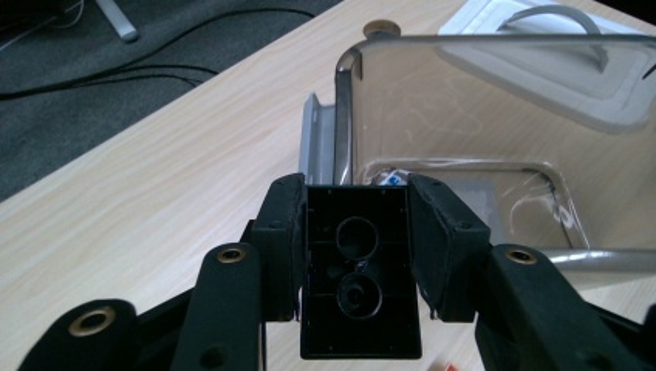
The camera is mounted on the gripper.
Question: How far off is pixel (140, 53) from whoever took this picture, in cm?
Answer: 139.4 centimetres

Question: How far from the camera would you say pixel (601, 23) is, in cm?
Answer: 41.9 centimetres

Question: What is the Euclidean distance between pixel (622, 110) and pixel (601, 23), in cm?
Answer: 21.6 centimetres

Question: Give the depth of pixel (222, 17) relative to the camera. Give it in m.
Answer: 1.500 metres

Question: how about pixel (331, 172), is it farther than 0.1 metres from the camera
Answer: Yes

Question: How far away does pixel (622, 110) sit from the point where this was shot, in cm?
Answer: 28.3 centimetres

